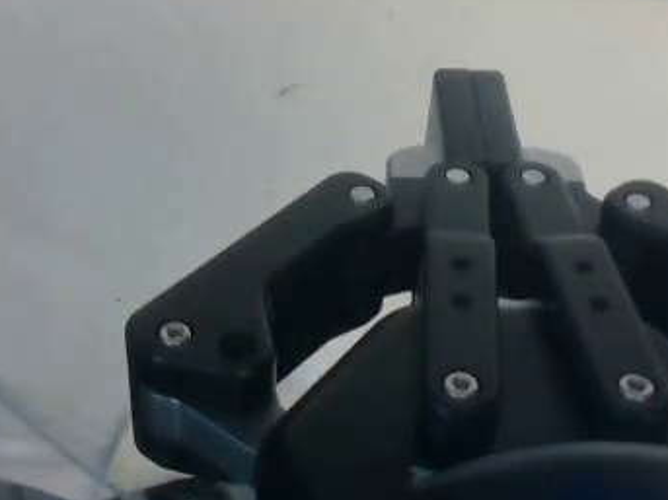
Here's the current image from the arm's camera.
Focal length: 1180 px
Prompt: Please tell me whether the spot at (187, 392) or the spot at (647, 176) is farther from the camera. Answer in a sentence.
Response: Of the pair the spot at (187, 392) and the spot at (647, 176), the one farther out is the spot at (647, 176).

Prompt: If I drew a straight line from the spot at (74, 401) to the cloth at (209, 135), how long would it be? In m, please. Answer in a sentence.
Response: The segment joining the spot at (74, 401) and the cloth at (209, 135) has a length of 0.276 m.

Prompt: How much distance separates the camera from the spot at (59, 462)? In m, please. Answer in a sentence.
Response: In camera coordinates, the spot at (59, 462) has a depth of 0.896 m.

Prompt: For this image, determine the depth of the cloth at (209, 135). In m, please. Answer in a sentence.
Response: Relative to the camera, the cloth at (209, 135) sits at a depth of 0.671 m.

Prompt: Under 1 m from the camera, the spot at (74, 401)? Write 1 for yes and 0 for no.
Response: 1

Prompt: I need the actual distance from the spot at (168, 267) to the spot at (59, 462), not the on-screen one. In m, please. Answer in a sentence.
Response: Measured point to point, the spot at (168, 267) and the spot at (59, 462) are 0.234 m apart.

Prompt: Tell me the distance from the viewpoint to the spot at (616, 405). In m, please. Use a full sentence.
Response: The distance between the camera and the spot at (616, 405) comes out to 0.139 m.

